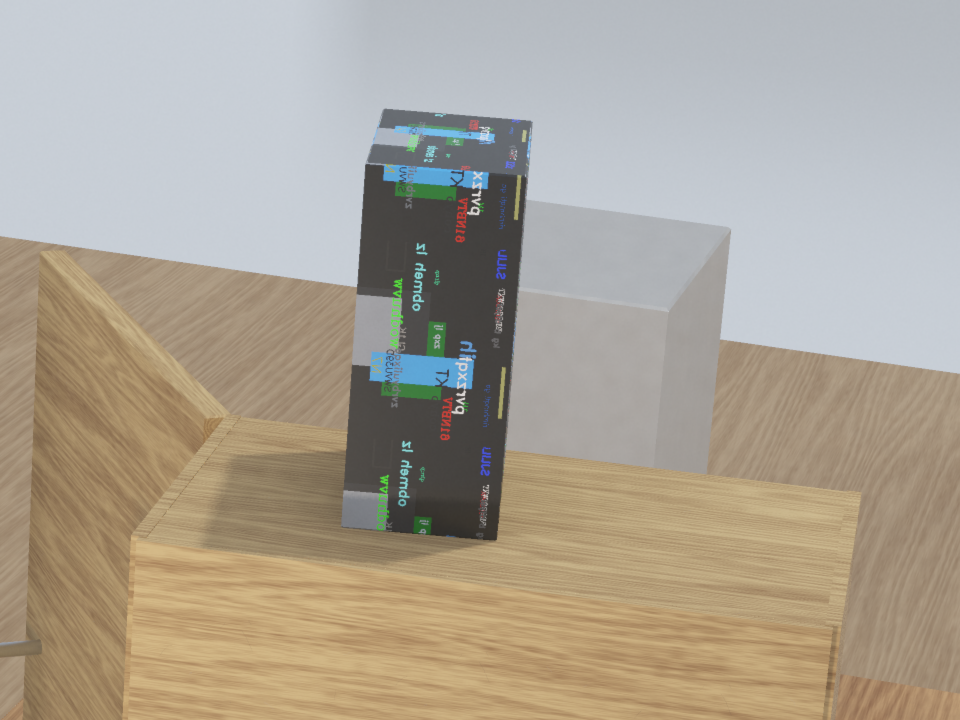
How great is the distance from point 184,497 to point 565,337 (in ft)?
9.254

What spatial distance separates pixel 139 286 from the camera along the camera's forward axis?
19.059ft

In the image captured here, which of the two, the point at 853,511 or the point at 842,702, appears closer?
the point at 853,511

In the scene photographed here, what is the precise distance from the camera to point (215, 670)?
1300 millimetres

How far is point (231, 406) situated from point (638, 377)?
121.0 cm

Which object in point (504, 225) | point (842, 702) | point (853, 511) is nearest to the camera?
point (504, 225)

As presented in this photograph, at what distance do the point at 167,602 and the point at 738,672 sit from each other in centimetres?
23.0

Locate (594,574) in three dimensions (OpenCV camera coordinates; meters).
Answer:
(0.046, 0.086, 1.292)

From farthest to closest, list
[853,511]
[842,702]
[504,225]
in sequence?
[842,702]
[853,511]
[504,225]

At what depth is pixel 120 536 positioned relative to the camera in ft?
5.171

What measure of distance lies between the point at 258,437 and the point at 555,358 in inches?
108.13

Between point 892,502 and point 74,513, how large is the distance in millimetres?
3439

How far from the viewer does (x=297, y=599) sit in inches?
50.61

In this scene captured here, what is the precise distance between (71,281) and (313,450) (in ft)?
0.900

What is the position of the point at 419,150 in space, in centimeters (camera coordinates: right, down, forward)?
(-2.4, -8.5, 130.2)

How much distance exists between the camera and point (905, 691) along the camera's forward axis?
2622 millimetres

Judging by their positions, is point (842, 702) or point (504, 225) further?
point (842, 702)

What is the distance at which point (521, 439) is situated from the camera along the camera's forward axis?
4.204 m

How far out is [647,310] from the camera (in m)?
4.114

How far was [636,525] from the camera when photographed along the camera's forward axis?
135.1 cm

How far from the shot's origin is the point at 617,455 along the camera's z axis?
4177 mm

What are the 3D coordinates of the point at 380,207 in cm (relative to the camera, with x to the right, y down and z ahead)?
(-4.0, -6.1, 128.0)

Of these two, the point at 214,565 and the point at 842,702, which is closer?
the point at 214,565
